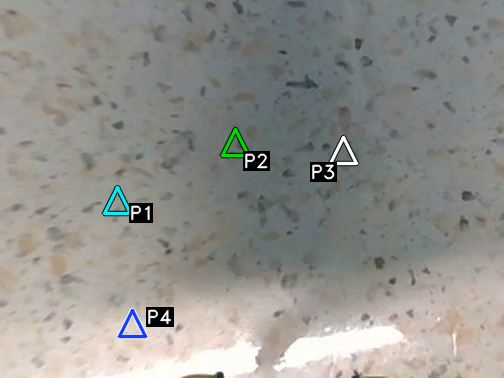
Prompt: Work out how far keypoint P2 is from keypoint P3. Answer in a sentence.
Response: In the real scene, keypoint P2 and keypoint P3 are separated by 2.0 cm, point to point.

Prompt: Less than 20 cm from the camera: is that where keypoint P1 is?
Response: Yes

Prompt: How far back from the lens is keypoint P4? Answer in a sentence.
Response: Keypoint P4 is at a depth of 12.2 cm.

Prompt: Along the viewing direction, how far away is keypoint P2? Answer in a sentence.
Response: The camera sees keypoint P2 at a depth of 11.3 cm.

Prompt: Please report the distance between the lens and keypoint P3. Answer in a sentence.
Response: The distance from the camera to keypoint P3 comes out to 11.3 cm.

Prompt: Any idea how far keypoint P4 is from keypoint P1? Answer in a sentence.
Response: The estimated distance from keypoint P1 to keypoint P4 is 2.5 cm.

